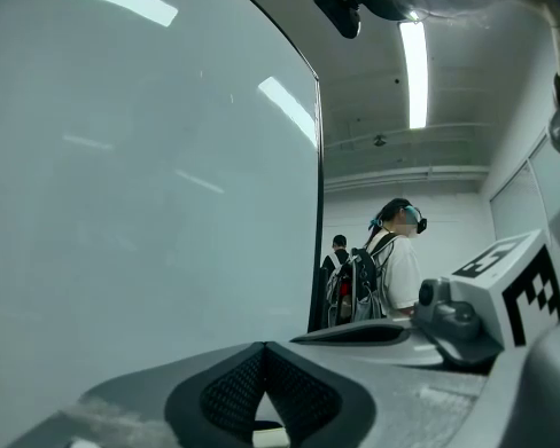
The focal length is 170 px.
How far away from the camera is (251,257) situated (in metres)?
0.185

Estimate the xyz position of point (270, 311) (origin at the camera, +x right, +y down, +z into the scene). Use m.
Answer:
(-0.011, 0.109, 0.200)

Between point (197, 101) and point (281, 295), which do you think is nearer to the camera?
point (197, 101)

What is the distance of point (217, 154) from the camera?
159 mm

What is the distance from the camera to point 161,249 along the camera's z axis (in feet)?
0.353

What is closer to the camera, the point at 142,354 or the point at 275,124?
the point at 142,354

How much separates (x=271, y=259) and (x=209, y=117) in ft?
0.566

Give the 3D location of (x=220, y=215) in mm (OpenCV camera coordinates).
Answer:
(-55, -8, 157)

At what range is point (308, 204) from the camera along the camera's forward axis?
0.306 metres

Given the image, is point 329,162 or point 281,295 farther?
point 329,162

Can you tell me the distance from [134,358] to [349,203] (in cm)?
302.9

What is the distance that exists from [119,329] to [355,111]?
2825mm

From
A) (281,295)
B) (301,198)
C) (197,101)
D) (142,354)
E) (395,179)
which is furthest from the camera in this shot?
(395,179)

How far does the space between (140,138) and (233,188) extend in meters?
0.095

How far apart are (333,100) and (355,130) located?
0.513 m

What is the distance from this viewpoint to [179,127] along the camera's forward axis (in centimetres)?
12.7

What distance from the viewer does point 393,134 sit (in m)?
2.157

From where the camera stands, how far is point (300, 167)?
29.8cm

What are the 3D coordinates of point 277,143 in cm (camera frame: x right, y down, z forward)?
(-0.2, -11.7, 24.8)

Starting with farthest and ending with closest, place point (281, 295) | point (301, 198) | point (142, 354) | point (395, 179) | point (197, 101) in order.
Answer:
1. point (395, 179)
2. point (301, 198)
3. point (281, 295)
4. point (197, 101)
5. point (142, 354)

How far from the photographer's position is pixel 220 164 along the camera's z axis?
0.530ft

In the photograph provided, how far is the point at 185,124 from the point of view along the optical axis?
131mm

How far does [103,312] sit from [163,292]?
0.044 meters
